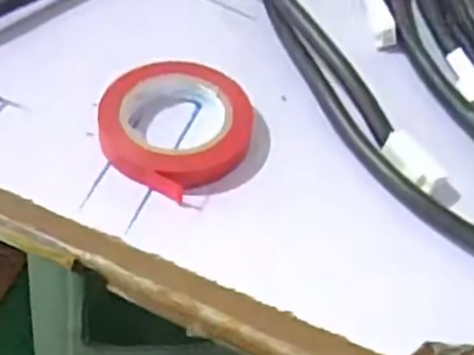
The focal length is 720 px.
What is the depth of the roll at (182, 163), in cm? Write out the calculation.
Opposite edges: (98, 130), (252, 130)
True size ≈ 6.1 cm
Apparent size = 252 − 98 = 154 px
Depth = focal length × true size / apparent size = 720 × 6.1 / 154 = 28.5 cm
